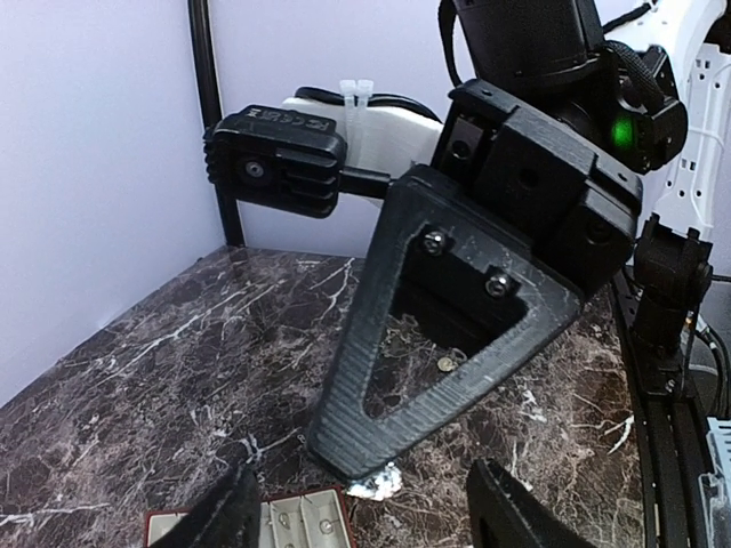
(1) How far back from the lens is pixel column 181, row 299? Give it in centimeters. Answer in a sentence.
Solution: The depth of pixel column 181, row 299 is 58.3 cm.
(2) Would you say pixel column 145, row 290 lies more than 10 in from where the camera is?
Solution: Yes
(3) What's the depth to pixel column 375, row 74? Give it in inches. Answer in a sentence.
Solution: Relative to the camera, pixel column 375, row 74 sits at a depth of 22.6 in.
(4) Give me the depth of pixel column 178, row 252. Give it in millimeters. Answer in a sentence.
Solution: Looking through the camera, pixel column 178, row 252 is about 710 mm away.
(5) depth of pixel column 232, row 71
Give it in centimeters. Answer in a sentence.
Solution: Pixel column 232, row 71 has a depth from the camera of 67.3 cm.
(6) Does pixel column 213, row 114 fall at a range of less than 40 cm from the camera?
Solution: No
